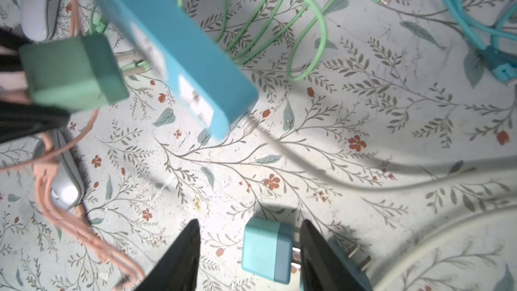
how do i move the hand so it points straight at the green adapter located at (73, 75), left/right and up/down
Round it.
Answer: Needs 4 in to the left and 2 in up to point at the green adapter located at (73, 75).
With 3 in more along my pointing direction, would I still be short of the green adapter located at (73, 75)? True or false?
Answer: false
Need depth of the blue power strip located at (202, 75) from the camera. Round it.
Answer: Roughly 4 in from the viewpoint.
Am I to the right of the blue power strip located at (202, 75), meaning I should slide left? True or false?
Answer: true
